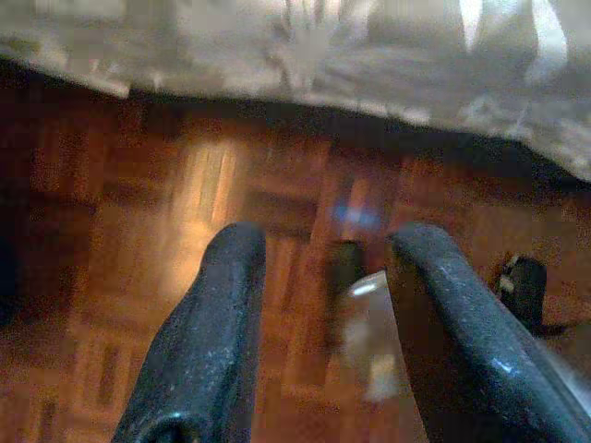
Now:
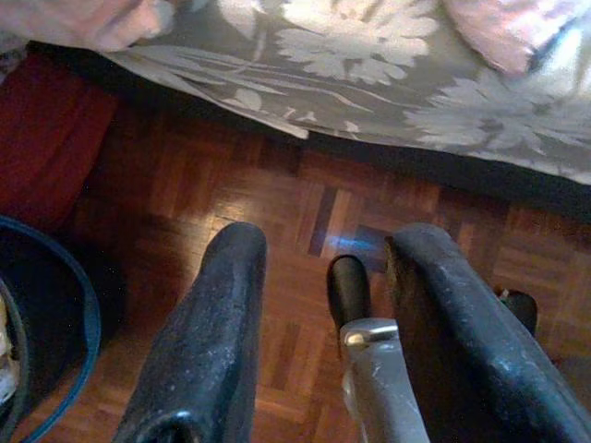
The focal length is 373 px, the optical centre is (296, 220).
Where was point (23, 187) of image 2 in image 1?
out of view
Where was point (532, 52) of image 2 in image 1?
out of view
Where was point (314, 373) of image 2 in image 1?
hidden
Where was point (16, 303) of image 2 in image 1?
out of view
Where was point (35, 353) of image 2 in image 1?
out of view
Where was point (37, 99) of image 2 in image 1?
out of view
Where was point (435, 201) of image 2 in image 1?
[325, 158]
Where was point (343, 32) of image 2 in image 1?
out of view
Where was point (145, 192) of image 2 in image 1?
[33, 170]
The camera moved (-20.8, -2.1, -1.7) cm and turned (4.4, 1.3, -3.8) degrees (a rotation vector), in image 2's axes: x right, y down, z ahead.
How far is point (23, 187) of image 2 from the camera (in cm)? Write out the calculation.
Same point in image 1: out of view, so can't triangulate
Depth by eye: about 52.3 cm
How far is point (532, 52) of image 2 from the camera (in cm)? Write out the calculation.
Same point in image 1: out of view, so can't triangulate
Depth by eye: about 23.3 cm
